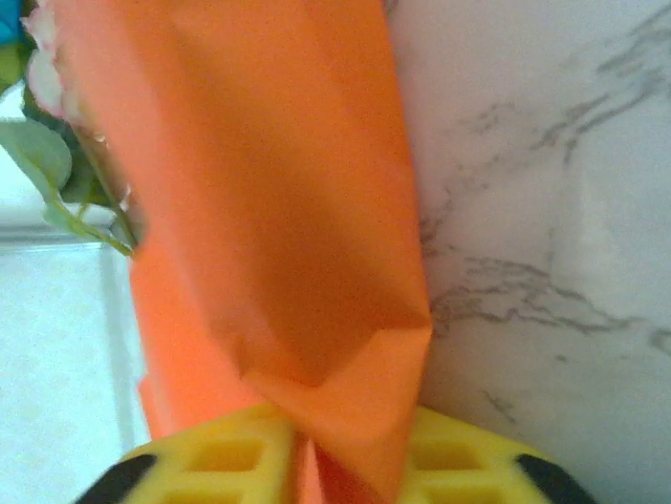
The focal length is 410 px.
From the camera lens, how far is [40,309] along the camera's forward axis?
1.998 feet

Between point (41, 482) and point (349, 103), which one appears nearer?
point (349, 103)

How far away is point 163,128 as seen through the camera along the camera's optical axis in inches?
3.15

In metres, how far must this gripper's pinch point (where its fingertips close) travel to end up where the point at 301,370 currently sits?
0.022

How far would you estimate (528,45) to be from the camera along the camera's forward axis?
2.53 inches

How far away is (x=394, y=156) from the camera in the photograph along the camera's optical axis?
0.082 m

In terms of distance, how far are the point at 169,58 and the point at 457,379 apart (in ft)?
0.269

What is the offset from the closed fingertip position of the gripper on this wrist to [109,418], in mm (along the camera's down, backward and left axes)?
(210, -524, 341)

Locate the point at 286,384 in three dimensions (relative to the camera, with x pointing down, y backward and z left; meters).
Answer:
(0.024, -0.077, 0.009)

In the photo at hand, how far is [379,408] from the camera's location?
67mm

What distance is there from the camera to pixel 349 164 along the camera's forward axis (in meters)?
0.076

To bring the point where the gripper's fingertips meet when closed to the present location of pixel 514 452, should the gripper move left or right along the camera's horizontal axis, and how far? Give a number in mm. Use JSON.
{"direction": "right", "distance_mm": 28}

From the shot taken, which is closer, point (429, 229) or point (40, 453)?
point (429, 229)

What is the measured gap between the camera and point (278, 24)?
74 mm

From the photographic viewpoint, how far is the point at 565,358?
0.064 m

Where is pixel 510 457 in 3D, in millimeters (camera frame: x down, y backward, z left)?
(31, -64, -27)

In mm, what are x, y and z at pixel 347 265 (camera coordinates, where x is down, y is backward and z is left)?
(2, -78, -2)

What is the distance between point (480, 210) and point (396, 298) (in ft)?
0.073

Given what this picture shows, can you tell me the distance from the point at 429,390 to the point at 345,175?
49 millimetres

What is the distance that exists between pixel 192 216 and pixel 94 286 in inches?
26.76

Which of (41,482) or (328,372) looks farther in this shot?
(41,482)

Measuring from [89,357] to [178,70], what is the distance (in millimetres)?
678

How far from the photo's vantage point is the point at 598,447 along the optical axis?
0.061m

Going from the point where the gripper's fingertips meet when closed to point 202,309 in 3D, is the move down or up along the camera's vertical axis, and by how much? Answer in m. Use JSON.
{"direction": "up", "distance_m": 0.025}

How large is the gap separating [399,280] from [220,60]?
0.052 meters
